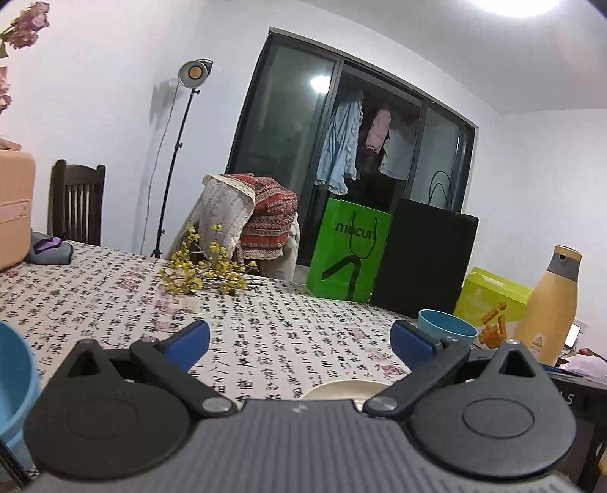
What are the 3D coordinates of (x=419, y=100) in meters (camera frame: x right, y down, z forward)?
(1.241, -1.593, 2.479)

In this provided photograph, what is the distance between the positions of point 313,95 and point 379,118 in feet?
3.27

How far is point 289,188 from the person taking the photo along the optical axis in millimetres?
2296

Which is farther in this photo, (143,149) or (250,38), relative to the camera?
(250,38)

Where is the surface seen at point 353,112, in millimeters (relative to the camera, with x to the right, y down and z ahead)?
(560, -1508, 2773)

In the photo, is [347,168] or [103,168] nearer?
[103,168]

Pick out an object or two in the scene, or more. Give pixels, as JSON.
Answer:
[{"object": "blue bowl", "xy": [448, 328]}]

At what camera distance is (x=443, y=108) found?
97.01 inches

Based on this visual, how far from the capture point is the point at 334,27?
1.95 metres

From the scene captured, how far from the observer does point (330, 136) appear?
2885mm

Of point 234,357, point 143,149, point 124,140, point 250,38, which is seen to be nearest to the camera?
point 234,357

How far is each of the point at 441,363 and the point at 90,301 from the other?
53.7 centimetres

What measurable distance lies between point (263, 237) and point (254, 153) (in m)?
1.14

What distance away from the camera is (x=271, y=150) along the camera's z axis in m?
2.18

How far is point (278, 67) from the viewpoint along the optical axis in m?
2.01

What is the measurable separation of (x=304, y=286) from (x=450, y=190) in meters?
2.59

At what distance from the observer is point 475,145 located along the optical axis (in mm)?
2611

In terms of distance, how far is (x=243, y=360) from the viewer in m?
0.40
